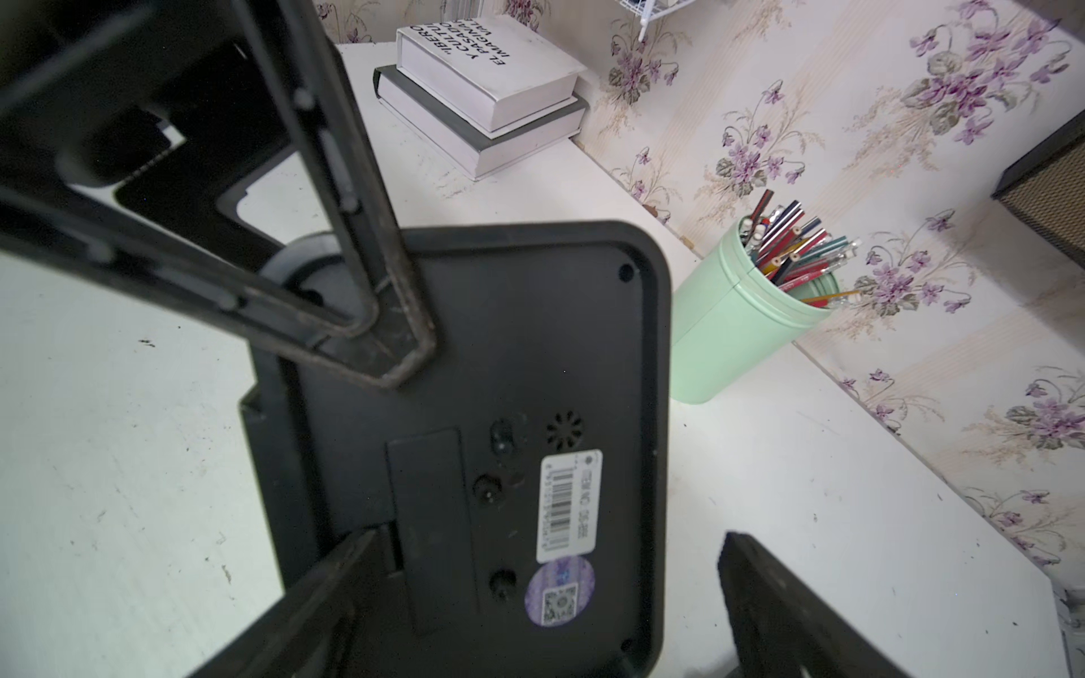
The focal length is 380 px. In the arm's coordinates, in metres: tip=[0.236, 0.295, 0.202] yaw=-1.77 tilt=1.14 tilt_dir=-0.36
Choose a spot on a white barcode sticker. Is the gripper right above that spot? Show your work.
White barcode sticker: pixel (570, 474)
Going straight down, the gripper lands at: (536, 559)
Error right in the picture ≈ 0.005 m
Error up in the picture ≈ 0.017 m
Picture right, in the arm's axes = (cos(yaw), sin(yaw)) = (cos(-1.77), sin(-1.77)) = (-0.198, -0.980)
Picture up, in the arm's axes = (-sin(yaw), cos(yaw)) = (0.980, -0.198)
Move = error right * picture right + error up * picture up = 0.005 * (-0.198, -0.980) + 0.017 * (0.980, -0.198) = (0.016, -0.008) m
New position = tip + move = (0.236, 0.295) + (0.016, -0.008) = (0.252, 0.287) m
Distance to move = sqrt(0.016^2 + (-0.008)^2) = 0.018 m
Lined up (within 0.02 m)? 0.018 < 0.02, so yes
